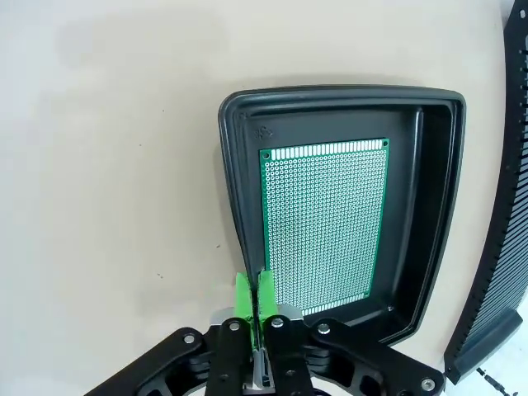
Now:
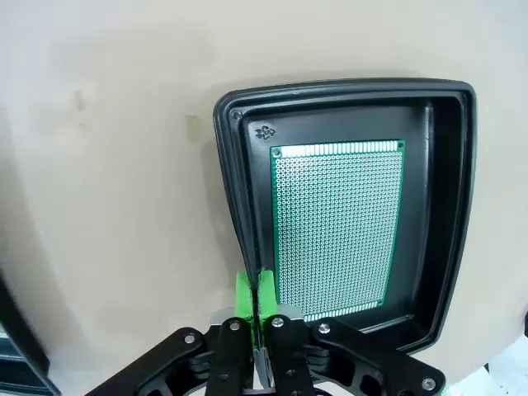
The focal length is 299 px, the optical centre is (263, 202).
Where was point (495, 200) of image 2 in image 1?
[198, 305]
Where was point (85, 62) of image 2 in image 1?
out of view
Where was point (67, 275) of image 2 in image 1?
out of view
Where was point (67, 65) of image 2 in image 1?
out of view
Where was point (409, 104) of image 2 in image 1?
moved
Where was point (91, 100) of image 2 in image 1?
out of view
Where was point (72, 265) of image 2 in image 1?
out of view
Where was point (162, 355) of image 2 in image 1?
on the gripper
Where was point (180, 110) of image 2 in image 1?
out of view
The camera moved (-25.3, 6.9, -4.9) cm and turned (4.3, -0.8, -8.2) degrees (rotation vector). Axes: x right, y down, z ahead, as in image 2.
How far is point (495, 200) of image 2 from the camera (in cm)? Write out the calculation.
In image 1: (198, 305)
Lens distortion: too large to triangulate
Depth ≈ 21.1 cm
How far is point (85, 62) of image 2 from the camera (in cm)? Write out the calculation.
In image 1: out of view, so can't triangulate
Depth ≈ 11.1 cm
